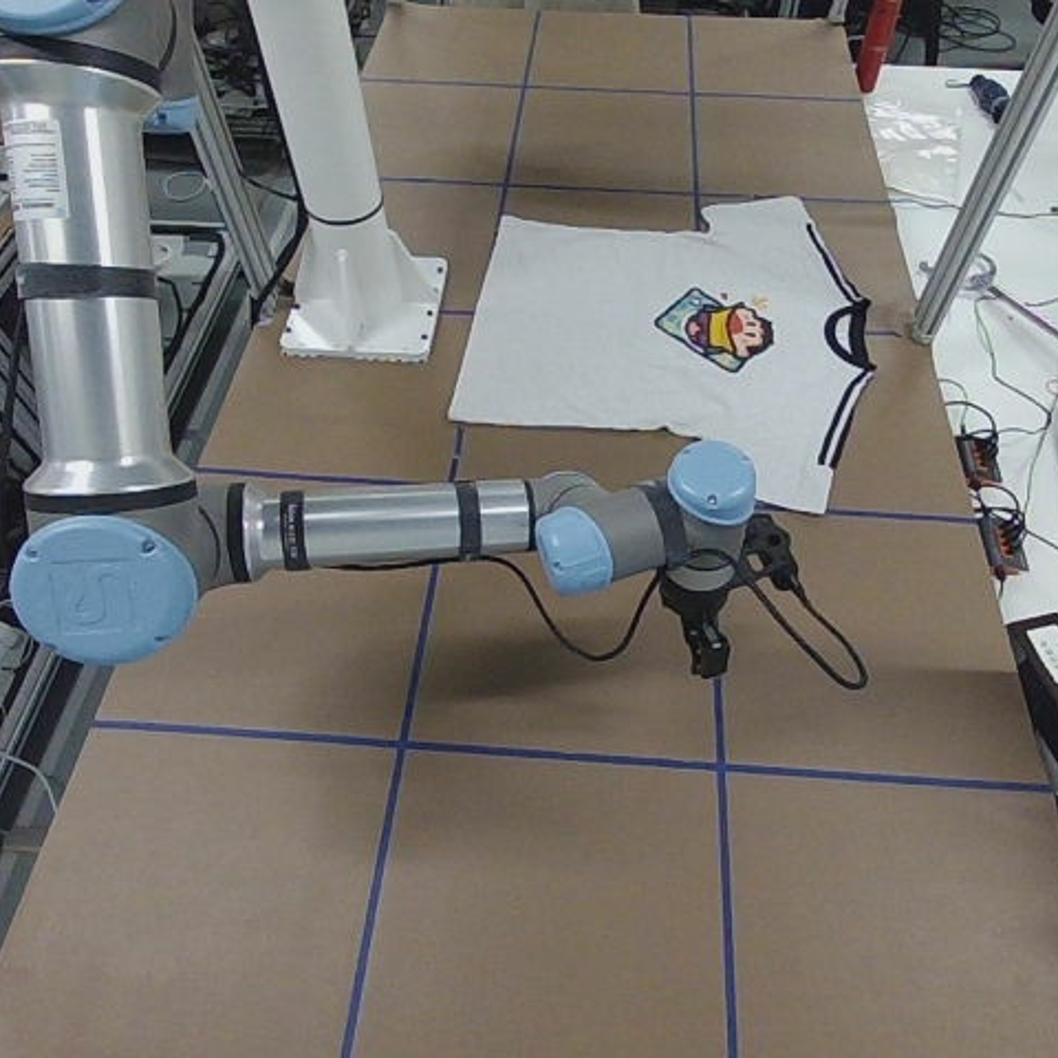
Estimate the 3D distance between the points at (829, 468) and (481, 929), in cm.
83.1
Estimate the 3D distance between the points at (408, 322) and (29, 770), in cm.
136.1
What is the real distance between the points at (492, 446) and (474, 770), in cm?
52.0
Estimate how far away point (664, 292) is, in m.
1.521
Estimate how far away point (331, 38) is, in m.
1.064
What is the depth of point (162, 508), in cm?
59.1
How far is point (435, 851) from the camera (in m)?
0.953
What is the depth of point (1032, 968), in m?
0.884
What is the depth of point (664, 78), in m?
1.981
